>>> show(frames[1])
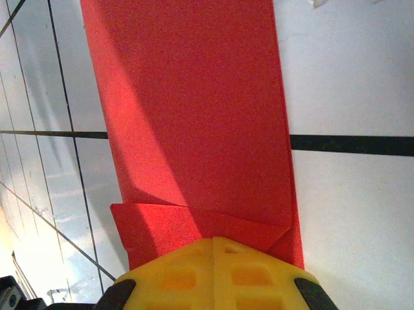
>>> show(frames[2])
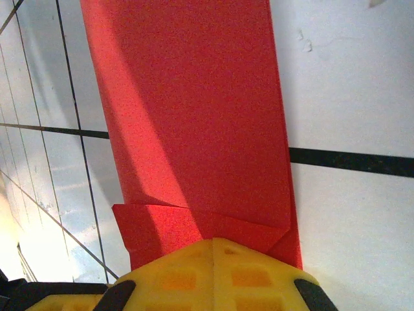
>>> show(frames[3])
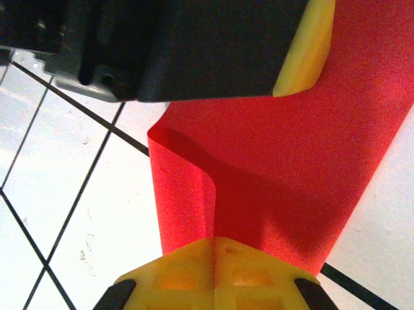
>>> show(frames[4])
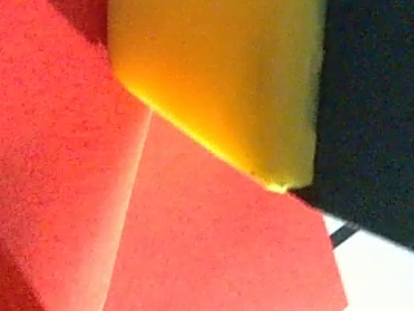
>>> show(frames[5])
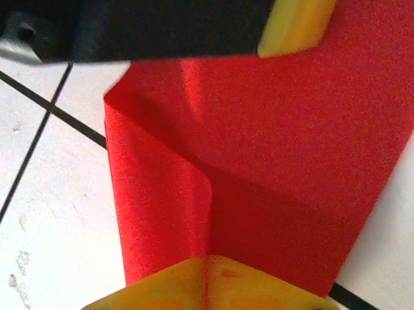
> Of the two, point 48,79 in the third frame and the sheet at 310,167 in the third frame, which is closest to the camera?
The sheet at 310,167 in the third frame
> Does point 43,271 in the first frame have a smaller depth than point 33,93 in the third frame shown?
No
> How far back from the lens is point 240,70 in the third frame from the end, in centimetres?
6.6 centimeters
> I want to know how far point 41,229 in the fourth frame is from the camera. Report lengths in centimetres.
9.1 centimeters
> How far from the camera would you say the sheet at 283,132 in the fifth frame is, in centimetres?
9.8 centimeters
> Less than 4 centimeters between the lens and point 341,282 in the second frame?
No
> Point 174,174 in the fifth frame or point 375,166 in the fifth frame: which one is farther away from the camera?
Point 174,174 in the fifth frame
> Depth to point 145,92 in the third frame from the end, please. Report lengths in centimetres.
6.5 centimeters
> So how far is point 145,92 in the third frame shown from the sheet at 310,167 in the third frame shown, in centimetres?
6.5 centimeters
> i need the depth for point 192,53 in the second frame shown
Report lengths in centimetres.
8.1 centimeters
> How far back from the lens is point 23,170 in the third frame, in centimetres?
20.5 centimeters
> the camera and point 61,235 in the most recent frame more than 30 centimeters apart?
No
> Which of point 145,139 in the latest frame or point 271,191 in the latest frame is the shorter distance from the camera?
Point 271,191 in the latest frame
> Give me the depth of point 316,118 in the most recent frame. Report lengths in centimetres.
9.4 centimeters
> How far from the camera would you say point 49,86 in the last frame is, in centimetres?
15.4 centimeters
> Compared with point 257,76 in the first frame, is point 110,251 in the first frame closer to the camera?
No
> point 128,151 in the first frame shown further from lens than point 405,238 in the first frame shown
Yes
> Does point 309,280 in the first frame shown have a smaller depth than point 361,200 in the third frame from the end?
Yes
